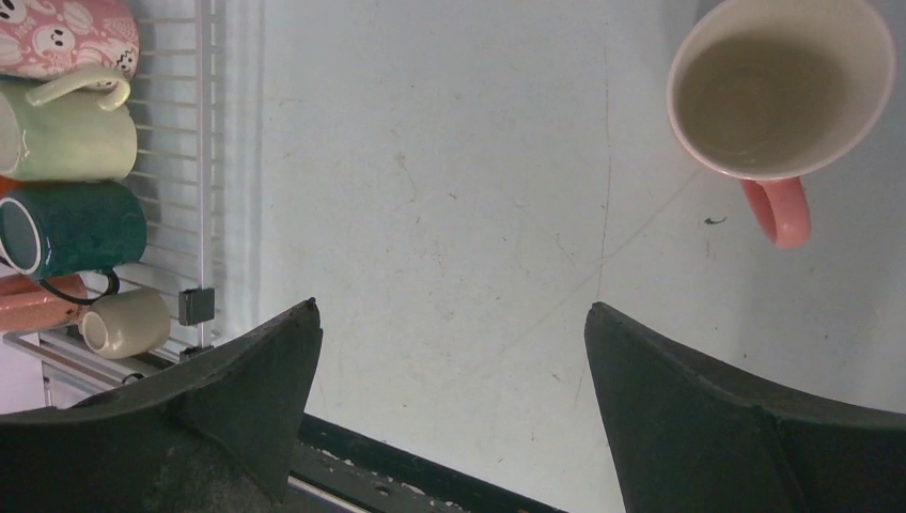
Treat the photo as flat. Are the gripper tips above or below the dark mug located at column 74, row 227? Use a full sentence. In the photo, the gripper tips are below the dark mug located at column 74, row 227.
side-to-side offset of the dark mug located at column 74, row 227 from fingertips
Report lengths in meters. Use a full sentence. To line the gripper up with the dark mug located at column 74, row 227, it needs to move 0.341 m to the left.
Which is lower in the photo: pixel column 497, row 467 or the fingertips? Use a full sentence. Pixel column 497, row 467 is lower in the photo.
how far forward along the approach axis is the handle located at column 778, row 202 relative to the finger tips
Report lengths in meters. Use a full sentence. Ignoring sideways offset, the handle located at column 778, row 202 is ahead of the fingertips along the tool axis by 0.071 m.
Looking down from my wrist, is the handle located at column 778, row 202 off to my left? No
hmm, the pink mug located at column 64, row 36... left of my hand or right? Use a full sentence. With the gripper as reference, the pink mug located at column 64, row 36 sits to the left.
